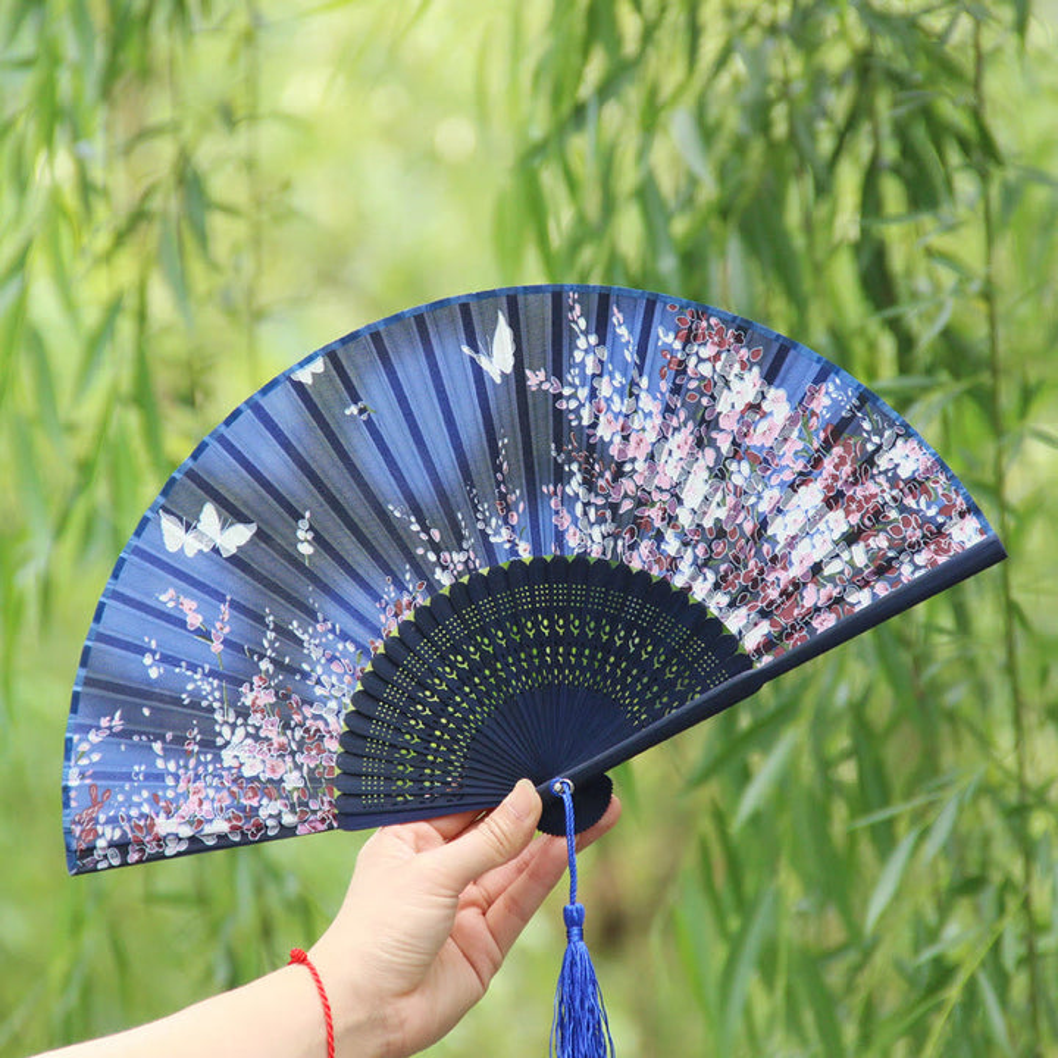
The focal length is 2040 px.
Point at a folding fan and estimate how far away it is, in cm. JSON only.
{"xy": [490, 566], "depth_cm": 80.3}
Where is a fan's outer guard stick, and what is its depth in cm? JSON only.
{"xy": [792, 660], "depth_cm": 77.1}
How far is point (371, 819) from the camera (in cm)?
78.9
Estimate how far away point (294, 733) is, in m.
0.797
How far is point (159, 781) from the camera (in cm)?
78.6
